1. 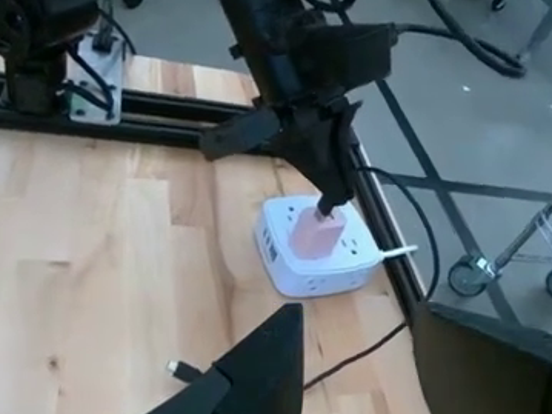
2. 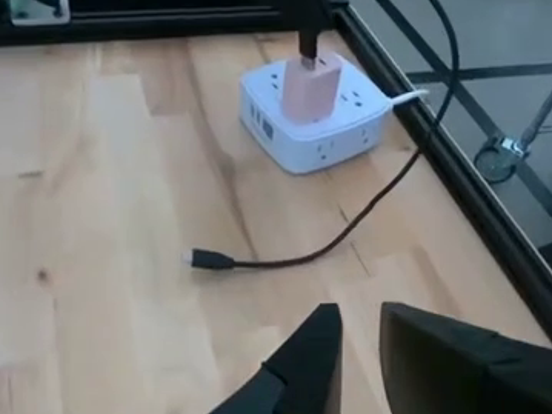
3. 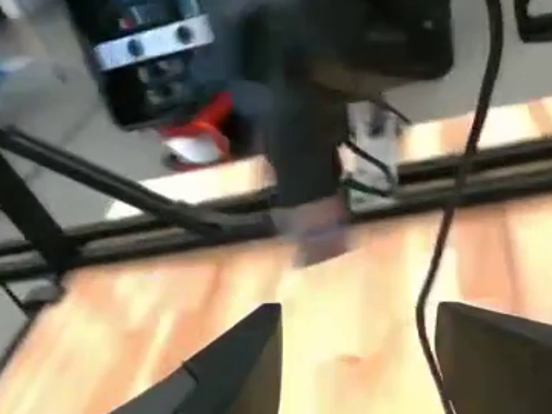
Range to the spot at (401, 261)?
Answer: 0.5 meters
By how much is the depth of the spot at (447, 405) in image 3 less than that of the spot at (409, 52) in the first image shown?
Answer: 2.6 meters
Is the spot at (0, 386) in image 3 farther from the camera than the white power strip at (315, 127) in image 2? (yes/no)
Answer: yes
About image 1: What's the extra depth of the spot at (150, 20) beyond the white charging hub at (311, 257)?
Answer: 1.9 meters
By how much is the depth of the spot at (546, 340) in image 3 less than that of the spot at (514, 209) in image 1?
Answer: 2.0 meters
